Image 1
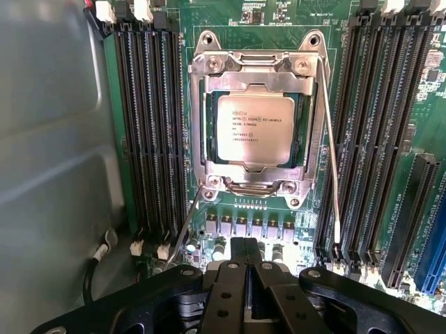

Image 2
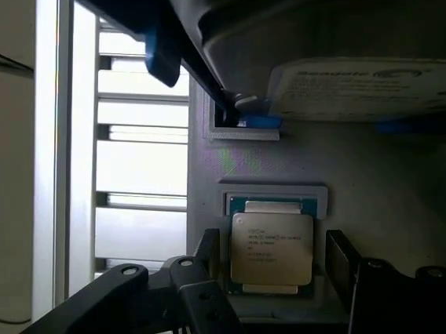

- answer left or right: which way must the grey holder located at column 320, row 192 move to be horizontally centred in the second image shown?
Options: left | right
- left
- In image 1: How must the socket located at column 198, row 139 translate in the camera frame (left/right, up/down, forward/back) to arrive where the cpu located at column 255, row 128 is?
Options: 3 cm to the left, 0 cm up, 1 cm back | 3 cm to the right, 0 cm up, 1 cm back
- 3 cm to the right, 0 cm up, 1 cm back
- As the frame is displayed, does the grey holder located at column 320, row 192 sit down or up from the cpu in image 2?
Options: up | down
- up
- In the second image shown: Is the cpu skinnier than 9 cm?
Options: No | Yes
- Yes
